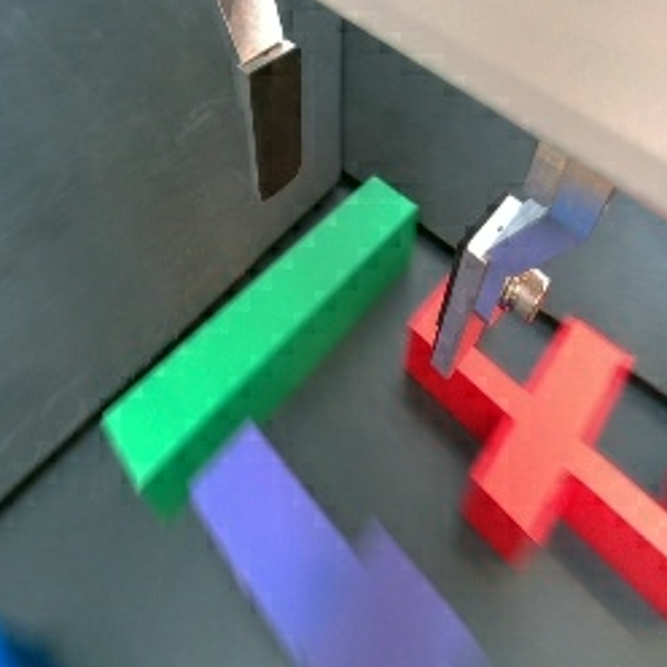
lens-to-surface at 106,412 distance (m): 0.24
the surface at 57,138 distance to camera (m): 0.23
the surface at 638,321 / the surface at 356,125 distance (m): 0.22
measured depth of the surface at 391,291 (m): 0.28
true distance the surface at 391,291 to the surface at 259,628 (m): 0.17
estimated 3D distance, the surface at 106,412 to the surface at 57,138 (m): 0.12
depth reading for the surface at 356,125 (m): 0.33
